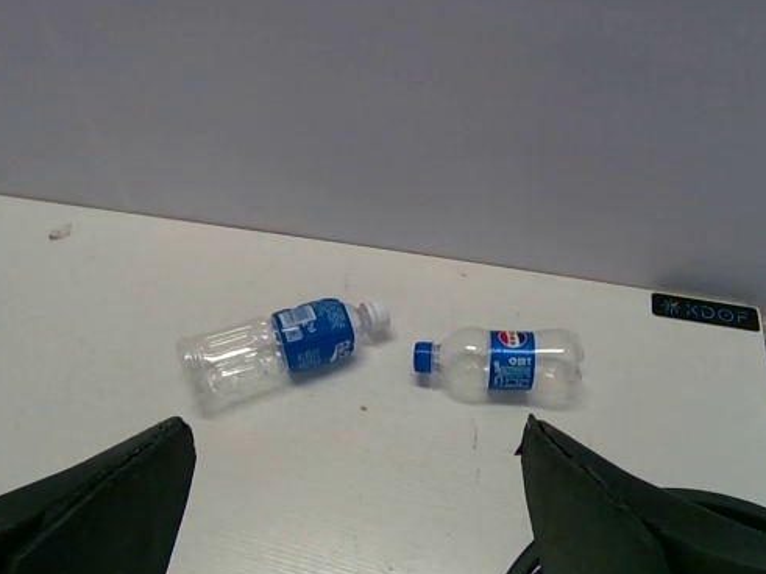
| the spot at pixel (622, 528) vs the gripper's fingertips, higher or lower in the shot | lower |
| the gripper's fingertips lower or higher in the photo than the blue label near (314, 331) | lower |
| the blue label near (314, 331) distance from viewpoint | 586 mm |
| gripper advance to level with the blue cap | 305 mm |
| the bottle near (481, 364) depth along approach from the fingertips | 282 mm |
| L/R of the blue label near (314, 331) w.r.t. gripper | left |
